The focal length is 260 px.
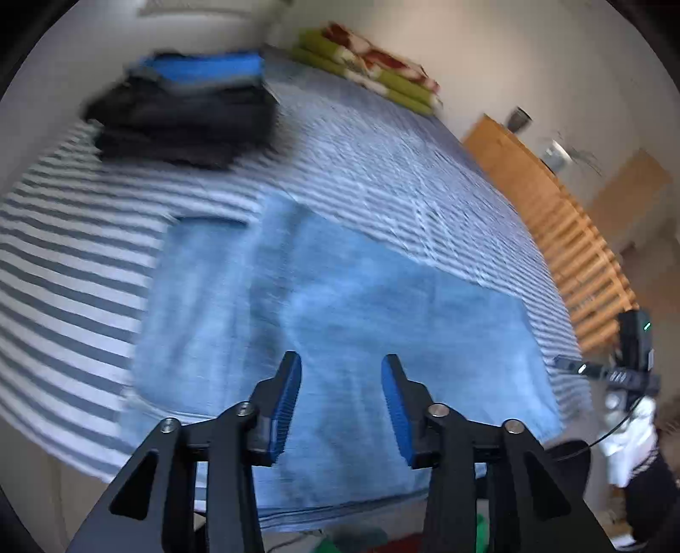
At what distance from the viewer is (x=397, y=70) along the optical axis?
1.030 m

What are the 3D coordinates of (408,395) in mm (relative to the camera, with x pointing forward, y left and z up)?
(85, -24, -38)

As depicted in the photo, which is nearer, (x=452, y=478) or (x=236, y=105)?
(x=452, y=478)

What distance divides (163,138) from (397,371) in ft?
1.216

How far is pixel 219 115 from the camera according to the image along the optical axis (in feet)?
0.847

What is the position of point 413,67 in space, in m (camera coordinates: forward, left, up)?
(1.049, -0.413, 1.241)

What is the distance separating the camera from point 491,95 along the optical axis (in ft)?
3.807

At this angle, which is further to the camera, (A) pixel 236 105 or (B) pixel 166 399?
(A) pixel 236 105

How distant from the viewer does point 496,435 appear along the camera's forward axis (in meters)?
0.063

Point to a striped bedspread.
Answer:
(383, 170)

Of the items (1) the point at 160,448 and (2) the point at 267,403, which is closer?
(1) the point at 160,448

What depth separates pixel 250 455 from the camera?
0.061m

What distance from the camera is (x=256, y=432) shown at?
67 mm

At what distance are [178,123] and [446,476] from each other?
1.303 feet

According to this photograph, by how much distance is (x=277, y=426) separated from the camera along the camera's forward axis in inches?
2.77

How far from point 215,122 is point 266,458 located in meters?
0.360

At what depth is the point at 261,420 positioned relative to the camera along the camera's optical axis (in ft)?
0.232

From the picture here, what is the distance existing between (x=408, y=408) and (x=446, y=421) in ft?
0.048
